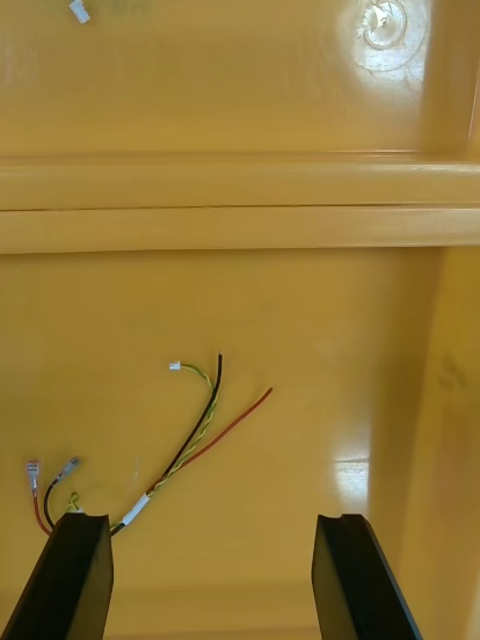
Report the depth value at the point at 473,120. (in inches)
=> 8.8 in.
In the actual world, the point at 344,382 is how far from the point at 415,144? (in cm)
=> 12.9 cm.
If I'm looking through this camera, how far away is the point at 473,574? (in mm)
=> 243 mm.
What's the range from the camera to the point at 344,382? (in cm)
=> 26.2 cm.
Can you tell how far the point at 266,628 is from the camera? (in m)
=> 0.318 m.
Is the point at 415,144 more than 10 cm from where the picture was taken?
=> Yes.
